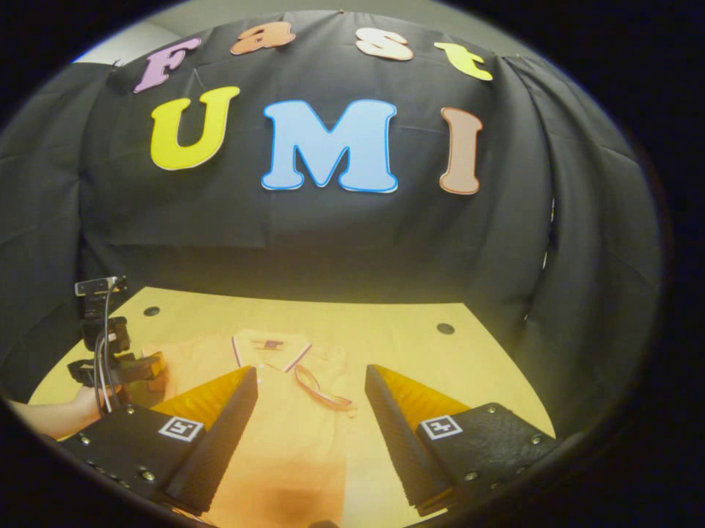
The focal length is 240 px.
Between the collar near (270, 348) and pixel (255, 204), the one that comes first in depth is the collar near (270, 348).
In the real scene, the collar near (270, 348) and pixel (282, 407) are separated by 159 mm, point to point.
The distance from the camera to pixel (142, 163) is 452 mm.
